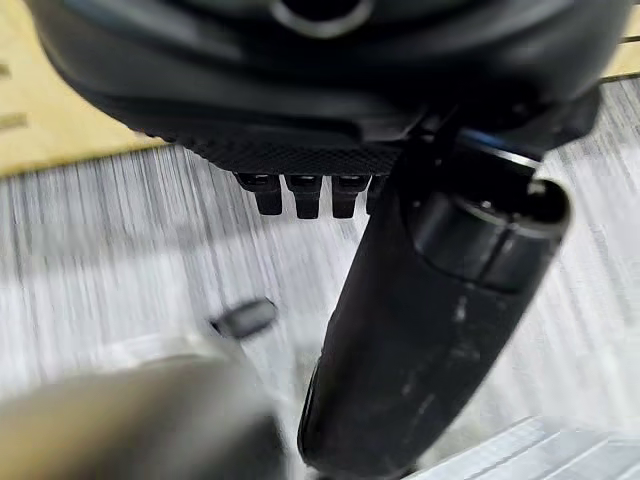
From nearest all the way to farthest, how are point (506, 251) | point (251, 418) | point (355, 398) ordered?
point (506, 251) < point (355, 398) < point (251, 418)

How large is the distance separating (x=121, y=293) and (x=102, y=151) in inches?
10.85

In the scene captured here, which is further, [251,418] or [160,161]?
[160,161]

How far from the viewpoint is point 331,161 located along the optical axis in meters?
0.082

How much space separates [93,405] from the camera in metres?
0.142

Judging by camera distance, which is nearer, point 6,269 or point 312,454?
point 312,454

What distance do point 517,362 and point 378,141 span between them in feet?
2.533

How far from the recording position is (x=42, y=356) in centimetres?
55.2

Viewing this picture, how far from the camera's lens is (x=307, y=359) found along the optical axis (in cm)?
61.1

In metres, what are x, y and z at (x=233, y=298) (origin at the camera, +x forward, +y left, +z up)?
(0.618, 0.207, -0.091)

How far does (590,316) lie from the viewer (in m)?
0.724

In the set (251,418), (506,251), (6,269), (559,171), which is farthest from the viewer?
(559,171)

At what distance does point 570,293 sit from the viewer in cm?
73.0

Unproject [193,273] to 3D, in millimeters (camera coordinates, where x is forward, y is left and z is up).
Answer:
(617, 288, -40)

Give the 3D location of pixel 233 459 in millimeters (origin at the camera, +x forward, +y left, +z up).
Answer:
(117, 39, -79)

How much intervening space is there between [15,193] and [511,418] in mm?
1120

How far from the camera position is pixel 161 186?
0.644m

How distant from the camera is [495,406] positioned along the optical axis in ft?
2.116

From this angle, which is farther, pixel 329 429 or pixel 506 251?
pixel 329 429

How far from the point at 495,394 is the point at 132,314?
0.758 meters

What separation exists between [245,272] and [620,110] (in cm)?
112.3

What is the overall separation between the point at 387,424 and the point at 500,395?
0.722 meters

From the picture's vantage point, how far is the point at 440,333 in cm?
6.0
